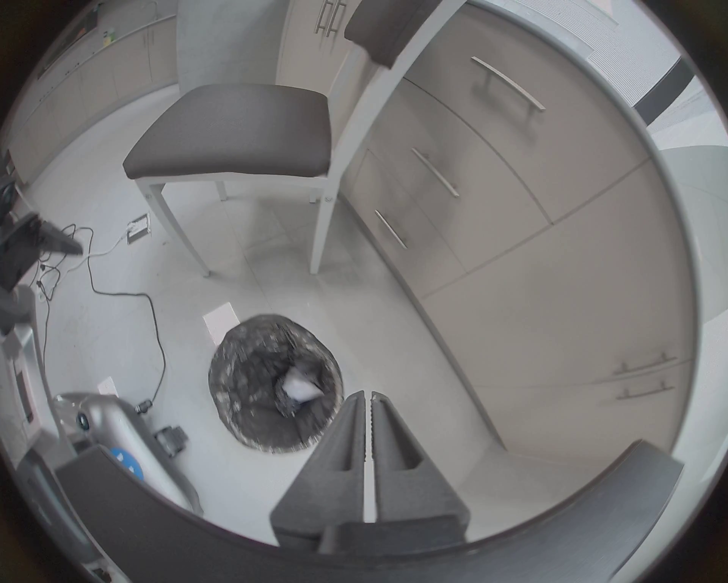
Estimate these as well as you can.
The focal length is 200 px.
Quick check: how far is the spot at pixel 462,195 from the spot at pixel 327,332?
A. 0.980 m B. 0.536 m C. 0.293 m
B

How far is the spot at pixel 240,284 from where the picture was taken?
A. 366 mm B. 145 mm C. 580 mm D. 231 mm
C

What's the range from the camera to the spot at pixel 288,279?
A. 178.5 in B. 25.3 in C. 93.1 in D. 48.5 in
B

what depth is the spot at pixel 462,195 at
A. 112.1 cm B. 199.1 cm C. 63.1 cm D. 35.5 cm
D

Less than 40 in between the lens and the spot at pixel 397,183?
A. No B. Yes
B

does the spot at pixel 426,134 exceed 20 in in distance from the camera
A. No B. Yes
A

